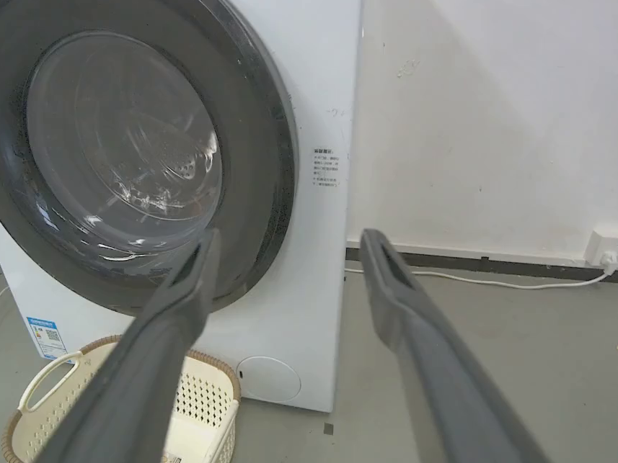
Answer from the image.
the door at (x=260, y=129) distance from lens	375 millimetres.
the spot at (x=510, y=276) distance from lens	1042 millimetres.
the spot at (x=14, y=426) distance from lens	446 millimetres.
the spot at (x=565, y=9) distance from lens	754 millimetres.
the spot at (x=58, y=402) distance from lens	525 millimetres.
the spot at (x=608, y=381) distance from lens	736 millimetres.
